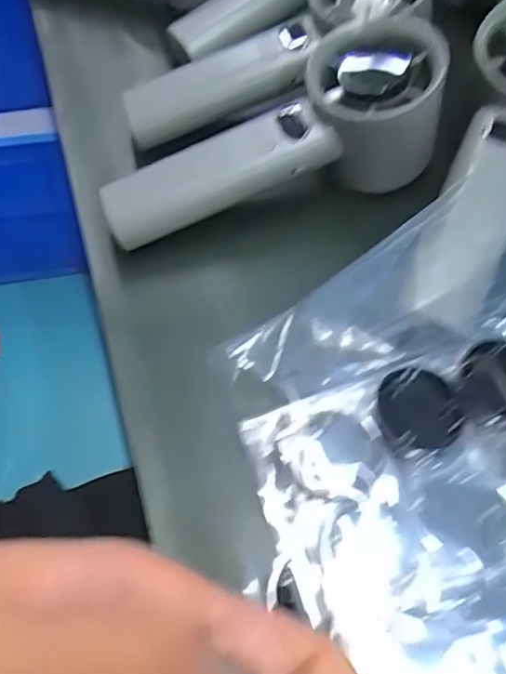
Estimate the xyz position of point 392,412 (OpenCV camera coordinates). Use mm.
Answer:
(49, 26, 208)

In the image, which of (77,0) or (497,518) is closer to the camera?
(497,518)

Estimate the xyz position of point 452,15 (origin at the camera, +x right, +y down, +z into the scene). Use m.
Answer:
(0.119, -0.193, 0.350)

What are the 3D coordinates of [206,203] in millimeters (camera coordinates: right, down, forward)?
(-21, -61, 267)

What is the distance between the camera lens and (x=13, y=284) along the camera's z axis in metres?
1.088

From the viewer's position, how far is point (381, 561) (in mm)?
191

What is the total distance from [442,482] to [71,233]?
906mm

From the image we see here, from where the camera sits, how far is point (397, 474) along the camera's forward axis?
20.2cm

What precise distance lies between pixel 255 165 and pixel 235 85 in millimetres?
59

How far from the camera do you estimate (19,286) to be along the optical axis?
1.095 metres

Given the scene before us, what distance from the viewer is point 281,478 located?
209 mm

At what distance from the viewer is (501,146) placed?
25.6cm

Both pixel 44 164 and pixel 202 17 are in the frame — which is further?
pixel 44 164

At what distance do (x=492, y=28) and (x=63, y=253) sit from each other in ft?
2.946

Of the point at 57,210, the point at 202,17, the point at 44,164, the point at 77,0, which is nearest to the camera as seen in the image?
the point at 202,17

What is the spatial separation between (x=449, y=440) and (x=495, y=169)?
123mm

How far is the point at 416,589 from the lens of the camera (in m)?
0.188

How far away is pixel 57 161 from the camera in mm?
853

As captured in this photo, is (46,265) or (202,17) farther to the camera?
(46,265)

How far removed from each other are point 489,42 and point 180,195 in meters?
0.155

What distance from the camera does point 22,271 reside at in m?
1.070

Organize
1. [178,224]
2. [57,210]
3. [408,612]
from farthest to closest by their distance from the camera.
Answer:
[57,210], [178,224], [408,612]
